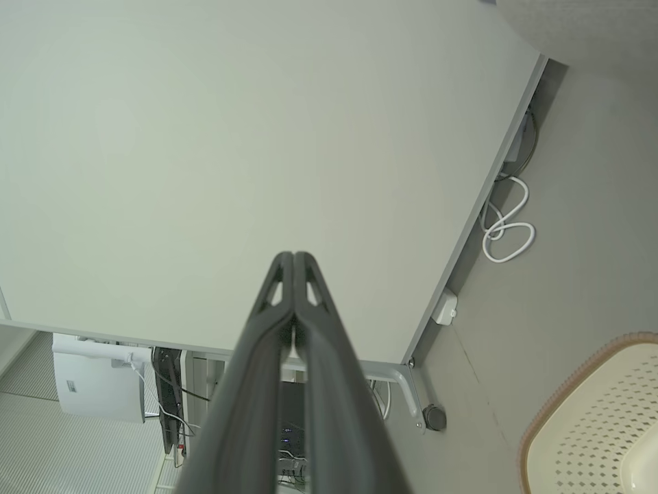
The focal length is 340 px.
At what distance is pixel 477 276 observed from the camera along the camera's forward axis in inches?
34.35

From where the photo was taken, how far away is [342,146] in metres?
0.687

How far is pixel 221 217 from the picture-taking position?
0.744 metres

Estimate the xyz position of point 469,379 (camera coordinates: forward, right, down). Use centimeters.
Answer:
(84.6, 34.2, 32.5)

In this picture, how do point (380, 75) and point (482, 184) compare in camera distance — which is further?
point (482, 184)

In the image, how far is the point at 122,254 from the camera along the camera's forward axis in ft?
2.531

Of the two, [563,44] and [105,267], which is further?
[105,267]

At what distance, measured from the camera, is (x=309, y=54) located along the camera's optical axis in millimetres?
596

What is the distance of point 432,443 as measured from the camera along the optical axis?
96.4 cm

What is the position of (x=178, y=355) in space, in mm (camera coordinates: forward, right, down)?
(1001, -470, 340)

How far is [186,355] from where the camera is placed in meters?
0.965

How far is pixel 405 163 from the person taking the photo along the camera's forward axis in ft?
2.358

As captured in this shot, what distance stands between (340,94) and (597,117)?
447 mm

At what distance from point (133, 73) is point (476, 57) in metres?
0.635

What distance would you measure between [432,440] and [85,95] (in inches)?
46.98

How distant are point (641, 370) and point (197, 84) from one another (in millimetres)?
768

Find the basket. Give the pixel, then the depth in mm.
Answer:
[614,418], 429 mm
